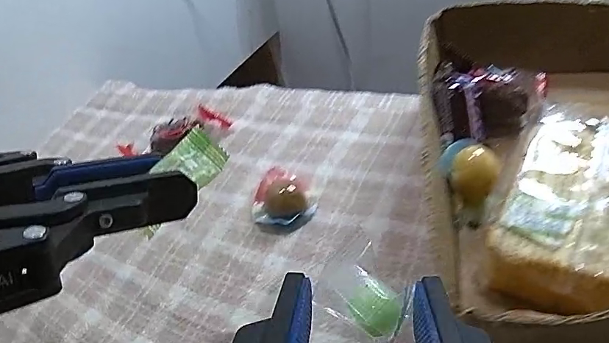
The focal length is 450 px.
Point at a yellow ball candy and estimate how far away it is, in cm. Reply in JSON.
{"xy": [474, 168], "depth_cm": 22.2}
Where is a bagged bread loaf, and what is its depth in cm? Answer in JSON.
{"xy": [577, 204], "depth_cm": 18.6}
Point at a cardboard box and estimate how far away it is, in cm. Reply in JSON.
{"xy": [602, 52], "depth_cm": 31.4}
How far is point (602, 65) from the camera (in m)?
0.319
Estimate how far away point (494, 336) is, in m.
0.137
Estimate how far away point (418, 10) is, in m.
0.696
